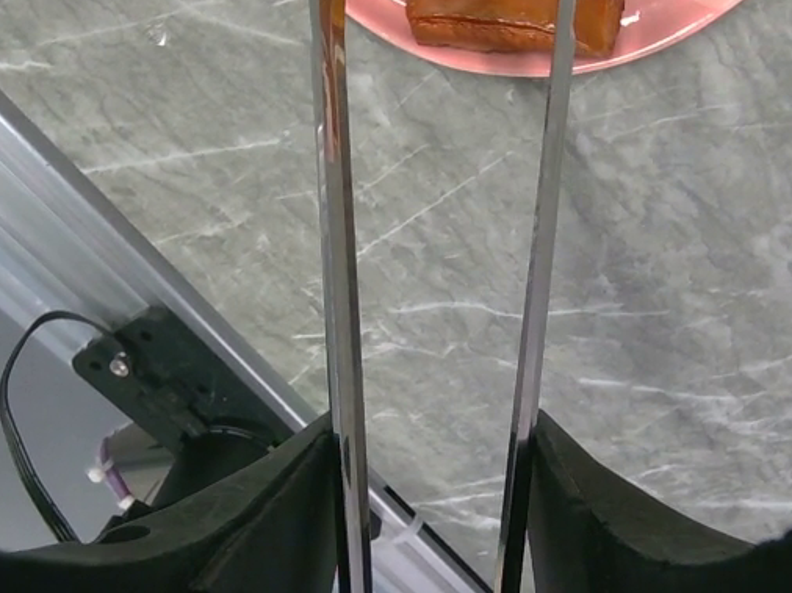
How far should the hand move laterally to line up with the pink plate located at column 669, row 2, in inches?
Right: 3.0 in
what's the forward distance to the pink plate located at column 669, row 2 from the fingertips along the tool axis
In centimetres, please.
14.0 cm
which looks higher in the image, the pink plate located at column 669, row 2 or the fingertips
The pink plate located at column 669, row 2
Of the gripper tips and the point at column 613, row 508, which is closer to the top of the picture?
The gripper tips
